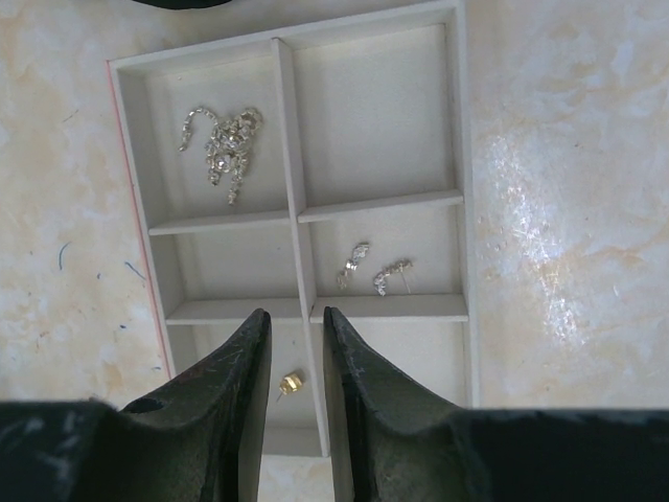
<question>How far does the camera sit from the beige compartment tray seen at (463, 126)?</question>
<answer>around 19.6 centimeters</answer>
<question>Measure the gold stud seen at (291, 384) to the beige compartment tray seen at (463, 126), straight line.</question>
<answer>around 17.0 centimeters</answer>
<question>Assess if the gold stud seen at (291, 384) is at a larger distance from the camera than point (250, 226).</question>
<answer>yes</answer>
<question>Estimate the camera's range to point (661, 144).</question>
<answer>around 21.1 centimeters</answer>
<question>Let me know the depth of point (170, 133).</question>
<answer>around 24.1 centimeters</answer>
